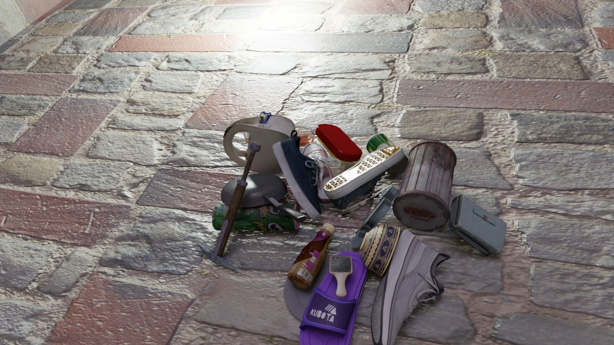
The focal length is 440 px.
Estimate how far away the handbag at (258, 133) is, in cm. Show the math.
Edges: (223, 135), (290, 135)
Actual size across the line of sight: about 19.0 cm
Size in pixels = 290 - 223 = 67 px
Depth = focal length * actual size / size in pixels = 440 * 19.0 / 67 = 124.8 cm
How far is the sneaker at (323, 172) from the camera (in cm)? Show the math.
Edges: (308, 143), (331, 206)
Actual size across the line of sight: about 18.5 cm
Size in pixels = sqrt((331 - 308)^2 + (206 - 143)^2) = 67 px
Depth = focal length * actual size / size in pixels = 440 * 18.5 / 67 = 121.5 cm
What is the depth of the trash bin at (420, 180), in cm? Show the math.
Edges: (441, 142), (416, 229)
Actual size across the line of sight: about 22.2 cm
Size in pixels = sqrt((441 - 416)^2 + (229 - 142)^2) = 91 px
Depth = focal length * actual size / size in pixels = 440 * 22.2 / 91 = 107.3 cm
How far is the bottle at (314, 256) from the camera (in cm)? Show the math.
Edges: (330, 224), (295, 287)
Actual size across the line of sight: about 16.7 cm
Size in pixels = sqrt((330 - 295)^2 + (287 - 224)^2) = 72 px
Depth = focal length * actual size / size in pixels = 440 * 16.7 / 72 = 102.1 cm
